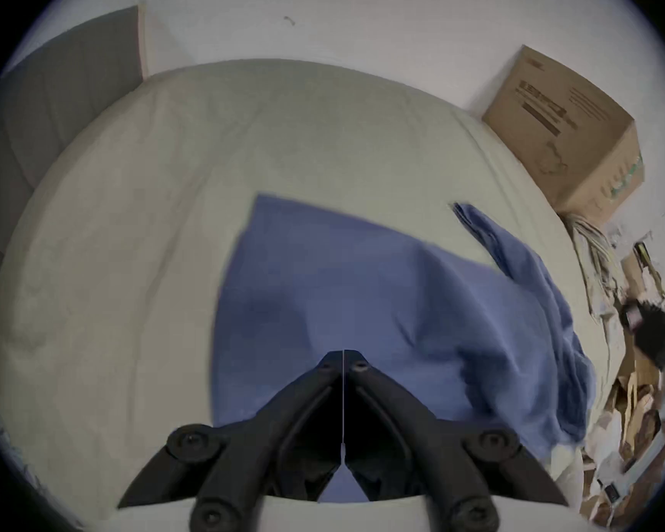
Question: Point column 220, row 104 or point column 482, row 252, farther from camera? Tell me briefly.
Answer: Point column 220, row 104 sits farther back.

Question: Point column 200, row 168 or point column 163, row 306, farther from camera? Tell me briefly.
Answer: Point column 200, row 168 sits farther back.

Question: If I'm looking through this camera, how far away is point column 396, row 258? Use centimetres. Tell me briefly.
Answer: Approximately 19.1cm.

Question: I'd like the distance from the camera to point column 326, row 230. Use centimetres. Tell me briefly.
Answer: The depth is 19.7cm.

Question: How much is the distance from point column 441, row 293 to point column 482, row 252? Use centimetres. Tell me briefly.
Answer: Straight line: 11.1cm.

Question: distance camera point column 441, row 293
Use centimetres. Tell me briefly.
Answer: 18.3cm, roughly.

